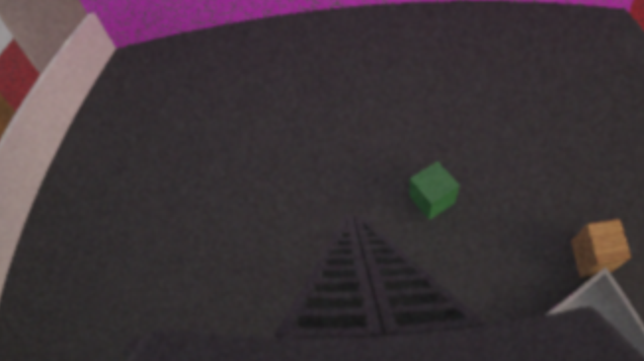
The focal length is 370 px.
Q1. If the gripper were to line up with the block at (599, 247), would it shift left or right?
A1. right

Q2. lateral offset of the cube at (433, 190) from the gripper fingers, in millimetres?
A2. right 98 millimetres

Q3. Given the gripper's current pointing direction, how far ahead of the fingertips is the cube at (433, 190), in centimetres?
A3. 21.5 centimetres

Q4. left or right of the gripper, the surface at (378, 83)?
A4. right

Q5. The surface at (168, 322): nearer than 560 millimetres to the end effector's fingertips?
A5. yes

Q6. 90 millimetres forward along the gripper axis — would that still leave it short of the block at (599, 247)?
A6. yes

